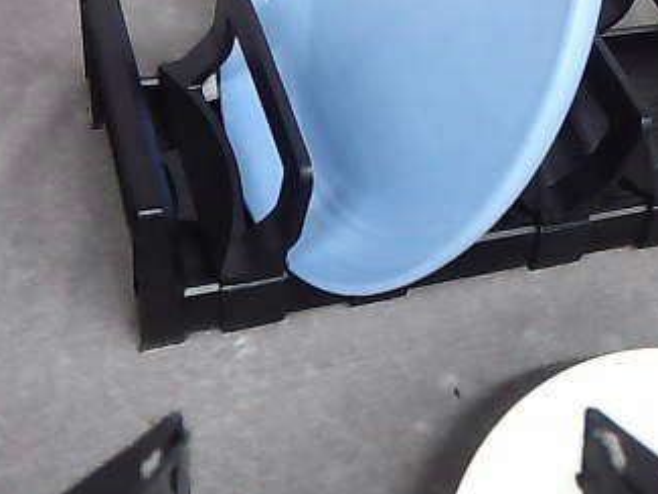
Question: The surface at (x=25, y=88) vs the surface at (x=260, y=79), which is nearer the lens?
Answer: surface at (x=260, y=79)

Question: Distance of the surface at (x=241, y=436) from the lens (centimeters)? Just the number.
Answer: 32.3

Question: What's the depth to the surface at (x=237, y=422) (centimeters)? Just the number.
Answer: 32.6

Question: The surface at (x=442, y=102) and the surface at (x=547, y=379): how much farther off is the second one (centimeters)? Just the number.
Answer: 4.6

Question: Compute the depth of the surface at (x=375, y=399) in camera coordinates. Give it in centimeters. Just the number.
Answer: 33.8

